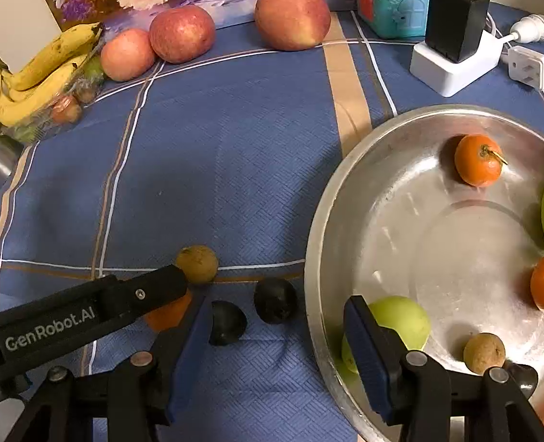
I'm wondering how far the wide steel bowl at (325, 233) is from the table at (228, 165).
10.2 centimeters

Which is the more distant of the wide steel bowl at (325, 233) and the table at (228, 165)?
The table

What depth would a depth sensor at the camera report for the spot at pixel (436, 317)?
14.9 centimeters

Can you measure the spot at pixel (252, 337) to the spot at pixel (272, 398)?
4.0 centimeters

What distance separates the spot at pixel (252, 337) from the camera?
16.6 centimeters

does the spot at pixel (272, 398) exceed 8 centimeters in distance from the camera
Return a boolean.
True

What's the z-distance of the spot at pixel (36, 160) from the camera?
30.4 centimeters

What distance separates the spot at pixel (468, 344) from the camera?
12.8 centimeters

